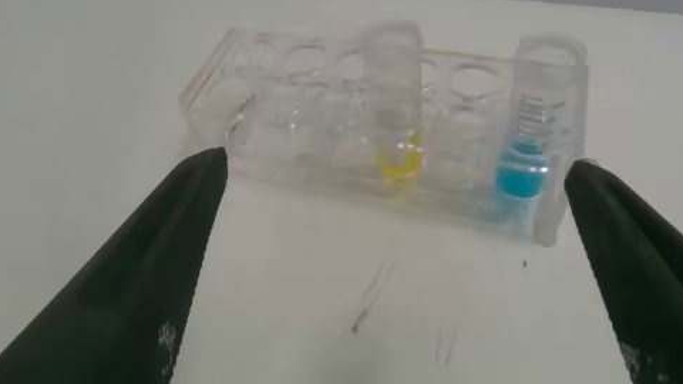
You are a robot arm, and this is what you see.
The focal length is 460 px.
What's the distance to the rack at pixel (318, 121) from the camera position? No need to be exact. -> 13 in.
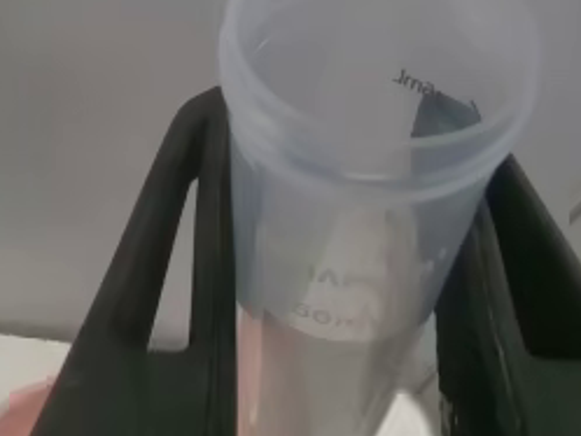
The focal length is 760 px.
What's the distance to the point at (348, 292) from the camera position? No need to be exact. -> 4 in.
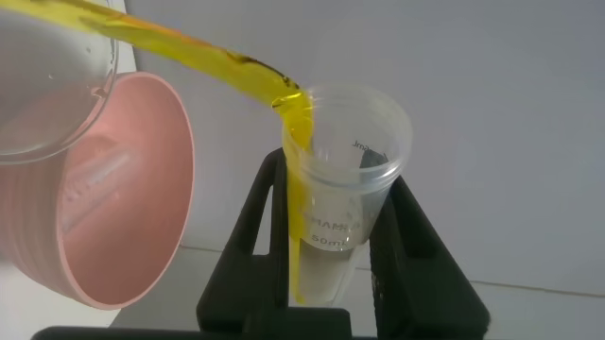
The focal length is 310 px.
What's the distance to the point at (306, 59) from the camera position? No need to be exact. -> 11 in.
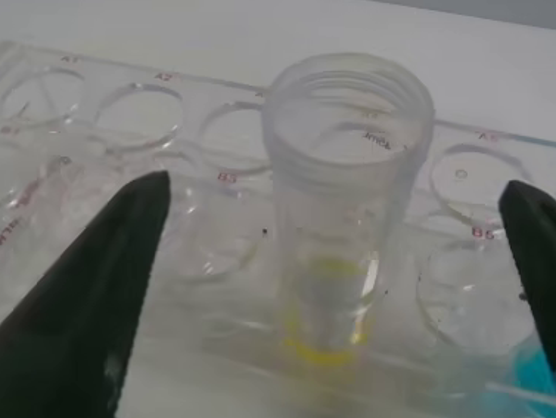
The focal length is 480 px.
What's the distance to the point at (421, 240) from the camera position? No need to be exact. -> 9 in.
